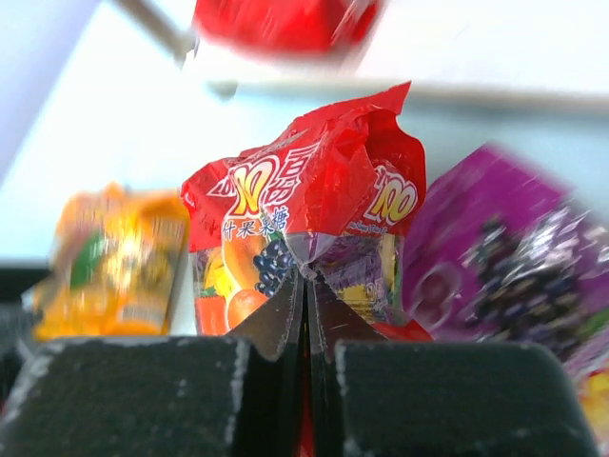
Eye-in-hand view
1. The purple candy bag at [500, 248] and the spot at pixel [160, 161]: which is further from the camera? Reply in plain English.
The spot at pixel [160, 161] is further.
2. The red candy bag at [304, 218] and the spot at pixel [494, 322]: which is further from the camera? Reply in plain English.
The spot at pixel [494, 322] is further.
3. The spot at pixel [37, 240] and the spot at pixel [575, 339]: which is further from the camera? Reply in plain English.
The spot at pixel [37, 240] is further.
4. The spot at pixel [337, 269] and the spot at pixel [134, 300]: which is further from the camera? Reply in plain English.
The spot at pixel [134, 300] is further.
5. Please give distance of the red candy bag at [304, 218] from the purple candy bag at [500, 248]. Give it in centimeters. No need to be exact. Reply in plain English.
Roughly 13 cm.
